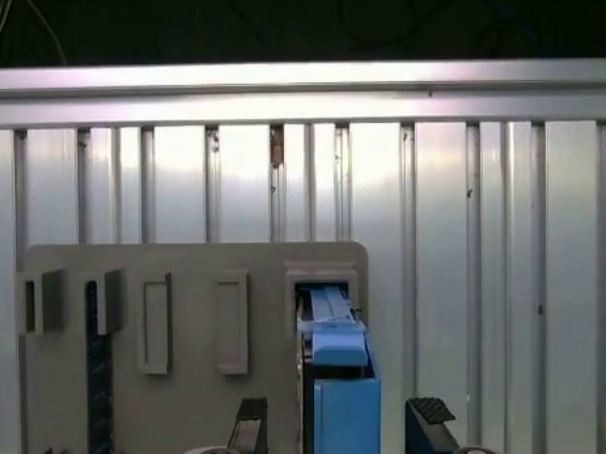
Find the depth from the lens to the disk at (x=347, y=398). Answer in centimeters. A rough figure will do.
The depth of the disk at (x=347, y=398) is 16 cm.
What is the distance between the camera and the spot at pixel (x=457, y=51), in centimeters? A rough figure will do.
The spot at pixel (x=457, y=51) has a depth from the camera of 112 cm.
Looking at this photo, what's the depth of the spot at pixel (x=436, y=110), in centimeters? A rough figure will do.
In camera coordinates, the spot at pixel (x=436, y=110) has a depth of 32 cm.
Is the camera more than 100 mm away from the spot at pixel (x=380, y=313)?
yes
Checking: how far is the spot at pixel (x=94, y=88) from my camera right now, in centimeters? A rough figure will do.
Measured from the camera, the spot at pixel (x=94, y=88) is 32 cm away.
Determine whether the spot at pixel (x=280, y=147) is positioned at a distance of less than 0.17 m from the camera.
no
